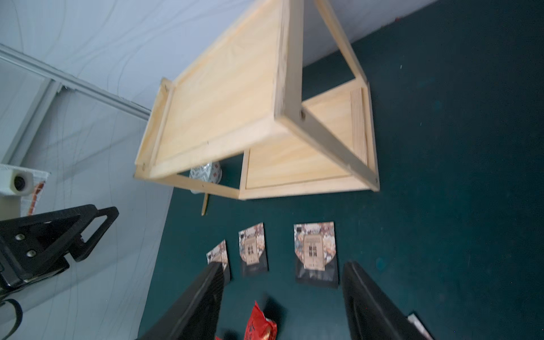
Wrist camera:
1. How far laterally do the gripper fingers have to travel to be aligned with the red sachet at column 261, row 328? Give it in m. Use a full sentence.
Measured left/right from the fingertips, the red sachet at column 261, row 328 sits 0.027 metres to the left.
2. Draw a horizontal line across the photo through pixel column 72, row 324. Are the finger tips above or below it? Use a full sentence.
In the photo, the finger tips are above pixel column 72, row 324.
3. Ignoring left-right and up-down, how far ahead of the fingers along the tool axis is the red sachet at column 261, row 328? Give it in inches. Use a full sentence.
Looking down the gripper's axis, the fingertips are behind the red sachet at column 261, row 328 by 4.1 inches.
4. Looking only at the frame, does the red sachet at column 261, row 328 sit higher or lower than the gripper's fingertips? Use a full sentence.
In the frame, the red sachet at column 261, row 328 appears lower than the gripper's fingertips.
